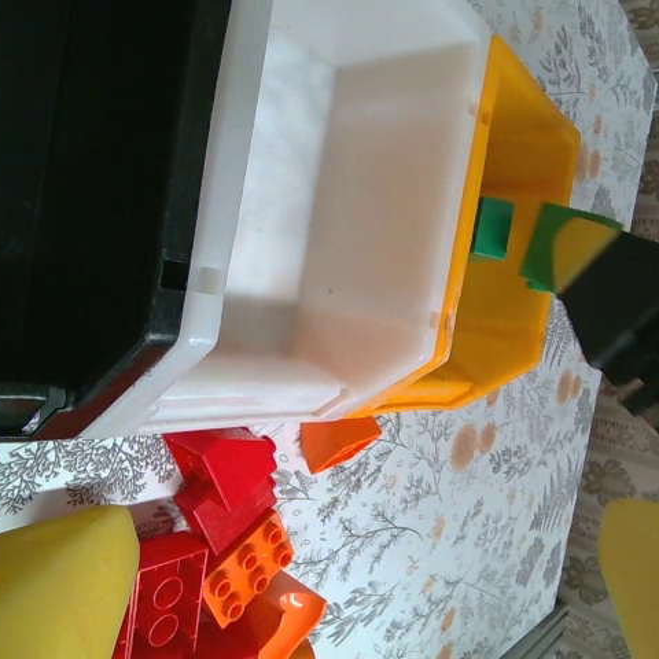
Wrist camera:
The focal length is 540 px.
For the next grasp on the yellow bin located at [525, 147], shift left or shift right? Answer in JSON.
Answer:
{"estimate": "right"}
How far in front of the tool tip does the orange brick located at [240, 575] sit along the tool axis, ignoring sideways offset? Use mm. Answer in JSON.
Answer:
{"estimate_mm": 102}
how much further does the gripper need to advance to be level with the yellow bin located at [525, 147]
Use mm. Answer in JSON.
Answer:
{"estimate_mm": 258}
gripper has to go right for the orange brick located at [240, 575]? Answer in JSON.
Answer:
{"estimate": false}
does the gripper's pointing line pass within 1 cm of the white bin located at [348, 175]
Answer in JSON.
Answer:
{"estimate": false}
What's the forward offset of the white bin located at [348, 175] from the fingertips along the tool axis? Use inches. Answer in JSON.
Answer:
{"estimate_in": 7.6}
